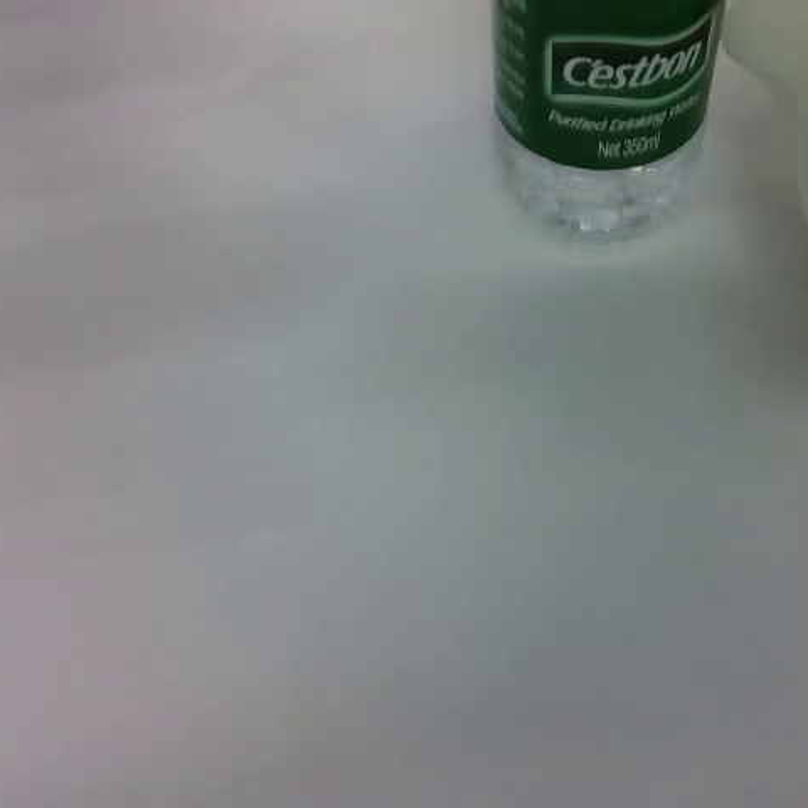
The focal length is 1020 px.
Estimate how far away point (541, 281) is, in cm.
28.8
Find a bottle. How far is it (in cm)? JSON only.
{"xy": [601, 79], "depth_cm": 25.0}
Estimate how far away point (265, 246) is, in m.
0.295
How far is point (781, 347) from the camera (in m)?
0.275
